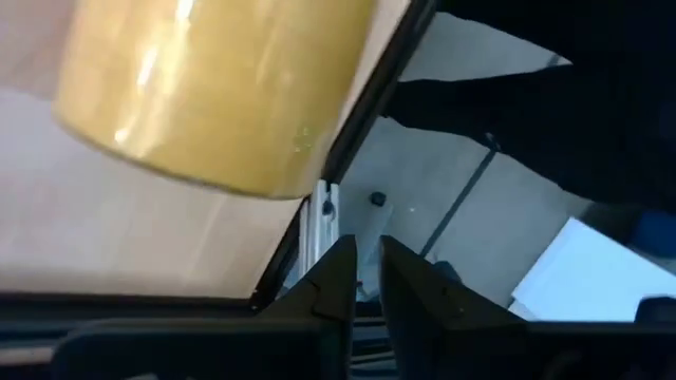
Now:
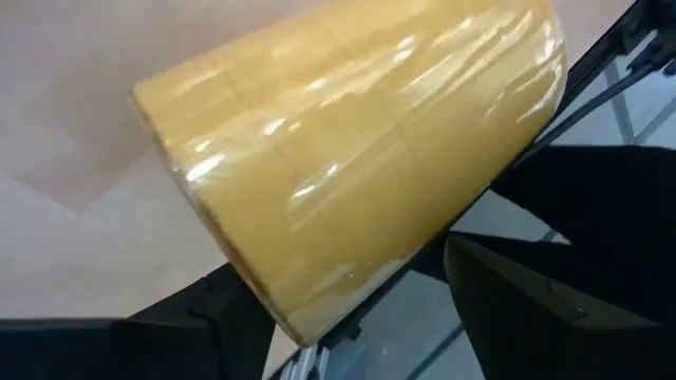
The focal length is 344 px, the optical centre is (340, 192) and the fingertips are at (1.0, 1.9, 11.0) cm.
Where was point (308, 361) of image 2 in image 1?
[321, 197]
